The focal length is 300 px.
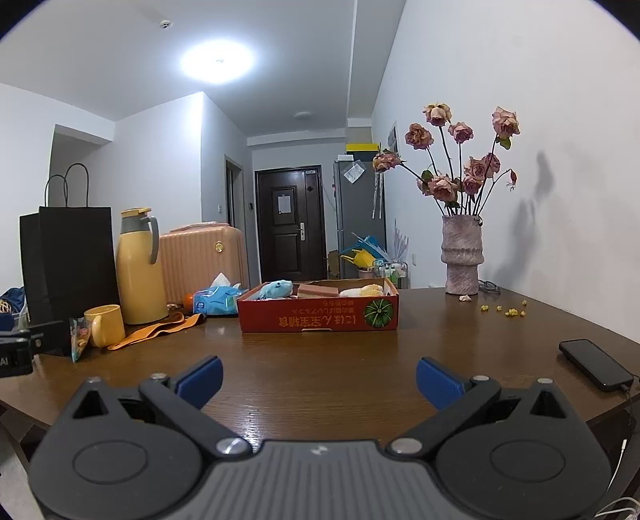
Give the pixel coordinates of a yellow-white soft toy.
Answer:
[366,291]

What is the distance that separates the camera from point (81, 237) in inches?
20.99

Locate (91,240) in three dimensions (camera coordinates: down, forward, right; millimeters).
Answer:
(-121, 571, -572)

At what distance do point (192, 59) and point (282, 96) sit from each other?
1.421 meters

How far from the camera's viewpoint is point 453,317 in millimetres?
635

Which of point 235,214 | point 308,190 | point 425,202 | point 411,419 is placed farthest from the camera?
point 308,190

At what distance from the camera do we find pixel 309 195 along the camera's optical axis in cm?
504.0

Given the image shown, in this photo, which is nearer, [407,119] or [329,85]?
[407,119]

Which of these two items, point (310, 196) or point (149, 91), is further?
point (310, 196)

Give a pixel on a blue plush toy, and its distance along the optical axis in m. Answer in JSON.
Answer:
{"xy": [275, 288], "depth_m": 0.695}

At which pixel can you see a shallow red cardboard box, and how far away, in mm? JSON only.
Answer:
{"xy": [317, 315], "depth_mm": 591}

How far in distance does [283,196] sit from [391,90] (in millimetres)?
3140

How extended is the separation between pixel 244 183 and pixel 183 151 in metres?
1.762

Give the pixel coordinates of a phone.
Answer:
(596,364)

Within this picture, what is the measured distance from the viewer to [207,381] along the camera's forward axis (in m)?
0.111

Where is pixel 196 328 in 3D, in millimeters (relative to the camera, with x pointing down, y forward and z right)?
(94, 656, -295)

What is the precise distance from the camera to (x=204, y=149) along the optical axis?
291.6 centimetres

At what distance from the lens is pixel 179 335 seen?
1.988 feet

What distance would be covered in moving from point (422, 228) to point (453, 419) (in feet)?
6.709

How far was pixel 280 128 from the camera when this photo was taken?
4.353m

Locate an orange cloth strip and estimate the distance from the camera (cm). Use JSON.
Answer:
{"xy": [159, 327], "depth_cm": 65.2}

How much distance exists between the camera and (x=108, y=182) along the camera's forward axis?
2.867 m

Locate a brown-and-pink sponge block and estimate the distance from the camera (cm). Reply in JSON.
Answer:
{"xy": [317, 289], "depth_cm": 75.6}
